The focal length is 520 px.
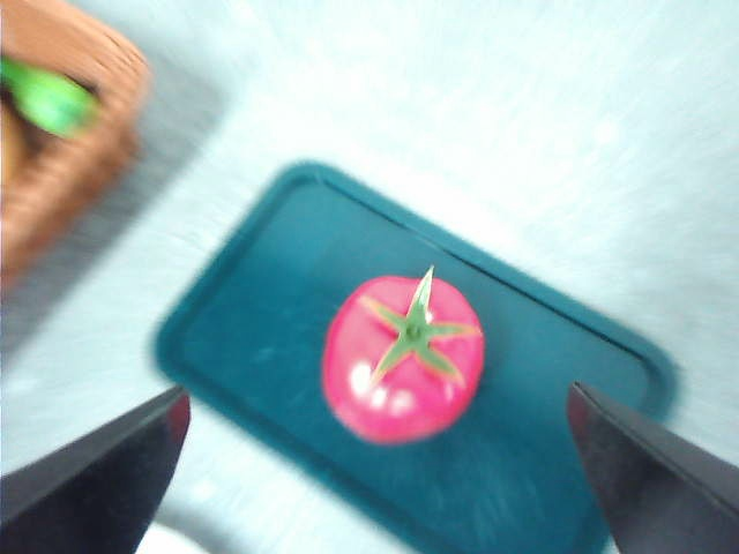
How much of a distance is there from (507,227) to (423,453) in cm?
14.2

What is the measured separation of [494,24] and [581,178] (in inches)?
5.18

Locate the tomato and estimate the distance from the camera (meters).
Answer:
(402, 358), 0.228 meters

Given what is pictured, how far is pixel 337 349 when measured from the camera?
234 millimetres

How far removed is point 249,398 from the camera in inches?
11.31

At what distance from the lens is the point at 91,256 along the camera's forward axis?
0.324m

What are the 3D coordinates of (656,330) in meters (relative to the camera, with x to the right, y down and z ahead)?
(0.156, 0.031, 0.294)

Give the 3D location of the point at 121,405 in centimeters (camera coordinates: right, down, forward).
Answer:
(-14.4, 7.3, 29.4)

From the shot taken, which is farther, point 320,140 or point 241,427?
point 320,140

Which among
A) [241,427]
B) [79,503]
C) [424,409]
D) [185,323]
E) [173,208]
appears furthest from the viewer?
[173,208]

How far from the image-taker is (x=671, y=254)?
12.16 inches

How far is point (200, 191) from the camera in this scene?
33.6cm

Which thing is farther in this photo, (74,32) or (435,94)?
(435,94)

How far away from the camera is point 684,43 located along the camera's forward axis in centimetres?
35.8

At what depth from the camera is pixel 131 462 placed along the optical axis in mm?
99

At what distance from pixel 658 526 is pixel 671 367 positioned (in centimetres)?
22.0

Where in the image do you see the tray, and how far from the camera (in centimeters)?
[277, 300], 30.7 centimeters

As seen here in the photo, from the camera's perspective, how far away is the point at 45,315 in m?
0.313

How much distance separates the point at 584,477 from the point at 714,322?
0.117 m
